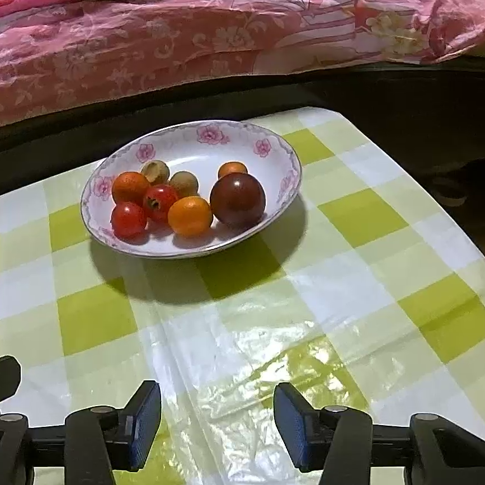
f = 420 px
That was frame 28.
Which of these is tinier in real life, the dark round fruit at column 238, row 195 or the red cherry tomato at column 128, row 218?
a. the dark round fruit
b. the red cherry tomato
b
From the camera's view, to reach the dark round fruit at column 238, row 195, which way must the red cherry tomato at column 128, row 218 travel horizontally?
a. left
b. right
b
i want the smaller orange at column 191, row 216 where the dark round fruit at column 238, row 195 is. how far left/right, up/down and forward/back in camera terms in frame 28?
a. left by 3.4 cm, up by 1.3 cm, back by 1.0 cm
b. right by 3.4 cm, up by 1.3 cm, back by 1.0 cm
b
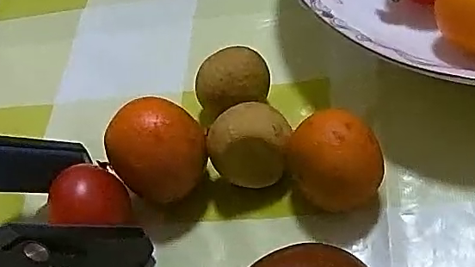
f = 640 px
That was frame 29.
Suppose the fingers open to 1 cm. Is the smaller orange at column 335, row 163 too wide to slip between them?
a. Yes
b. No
a
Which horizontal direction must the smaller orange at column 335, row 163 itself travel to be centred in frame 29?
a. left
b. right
a
